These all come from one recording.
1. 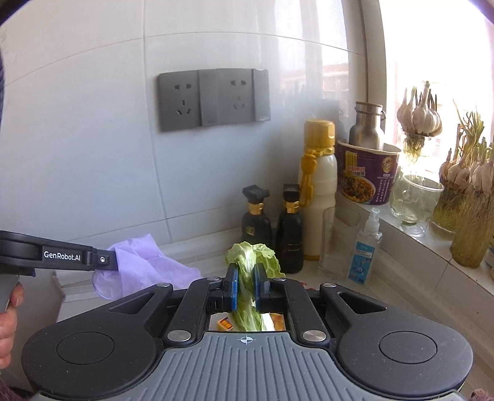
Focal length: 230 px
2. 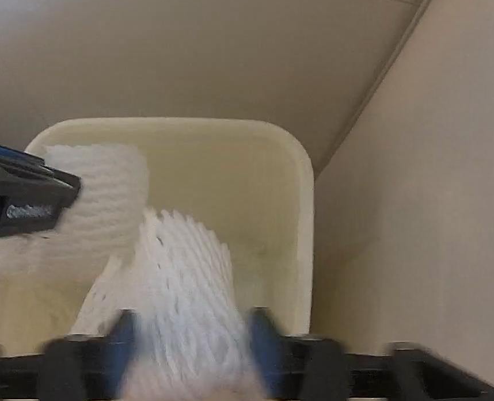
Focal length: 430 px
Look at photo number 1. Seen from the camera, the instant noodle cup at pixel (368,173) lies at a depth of 35.7 cm.
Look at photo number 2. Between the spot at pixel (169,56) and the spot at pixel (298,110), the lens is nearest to the spot at pixel (169,56).
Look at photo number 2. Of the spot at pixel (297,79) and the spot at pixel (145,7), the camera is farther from the spot at pixel (297,79).
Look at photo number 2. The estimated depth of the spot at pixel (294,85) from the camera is 33.3 cm.
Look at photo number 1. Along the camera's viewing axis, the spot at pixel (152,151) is 31.8 cm out.
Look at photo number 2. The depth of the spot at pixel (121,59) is 32.2 cm.
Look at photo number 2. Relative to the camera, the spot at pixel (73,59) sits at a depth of 32.3 cm.
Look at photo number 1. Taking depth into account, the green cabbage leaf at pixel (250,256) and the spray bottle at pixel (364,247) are 25.9 cm apart.
